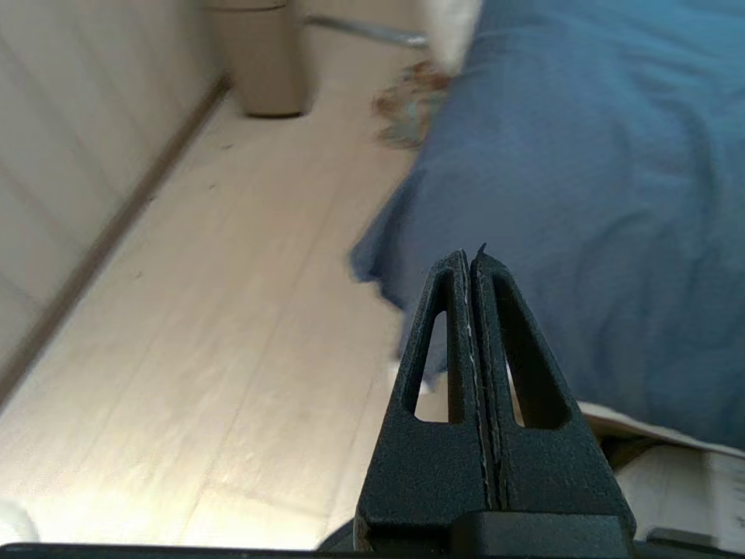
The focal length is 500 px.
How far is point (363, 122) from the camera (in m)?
1.023
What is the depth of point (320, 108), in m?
1.036
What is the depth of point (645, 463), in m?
0.567
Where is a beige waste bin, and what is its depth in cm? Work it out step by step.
Position in the image: (259, 57)
Edges: (225, 64), (306, 45)
Size in the image = sqrt((306 - 225)^2 + (64 - 45)^2) = 83 px
Real size: about 15.3 cm
Distance from the camera = focal length * real size / size in the image = 500 * 15.3 / 83 = 92.2 cm
